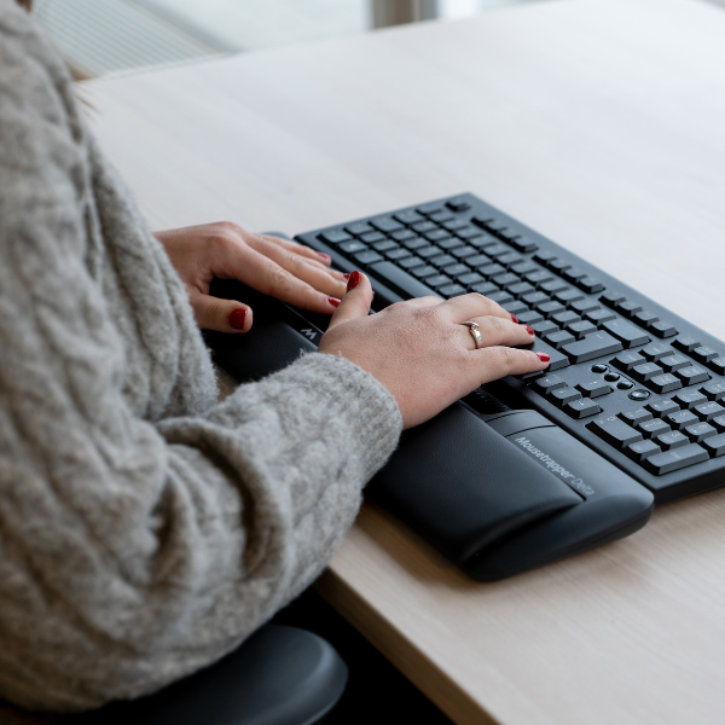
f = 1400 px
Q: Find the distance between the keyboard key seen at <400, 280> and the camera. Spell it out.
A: one hundred nine centimetres
